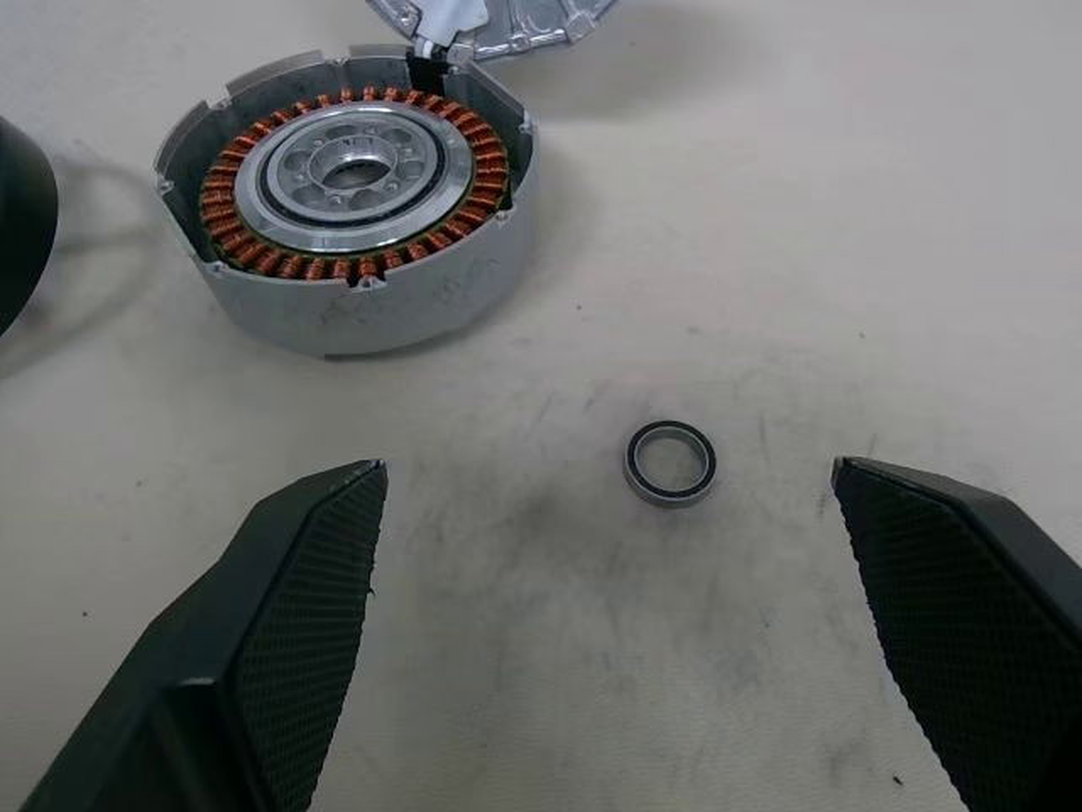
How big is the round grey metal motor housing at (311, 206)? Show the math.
True size: about 8.5 cm
Opposite edges: (176, 226), (535, 175)
Size in pixels = sqrt((535 - 176)^2 + (226 - 175)^2) = 363 px
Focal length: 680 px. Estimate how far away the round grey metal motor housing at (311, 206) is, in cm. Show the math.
Depth = focal length * true size / size in pixels = 680 * 8.5 / 363 = 15.9 cm
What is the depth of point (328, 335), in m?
0.149
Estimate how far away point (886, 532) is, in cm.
8.7
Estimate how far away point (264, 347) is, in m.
0.155
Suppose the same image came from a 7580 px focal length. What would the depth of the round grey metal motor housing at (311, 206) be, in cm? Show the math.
Depth = focal length * true size / size in pixels = 7580 * 8.5 / 363 = 177.5 cm
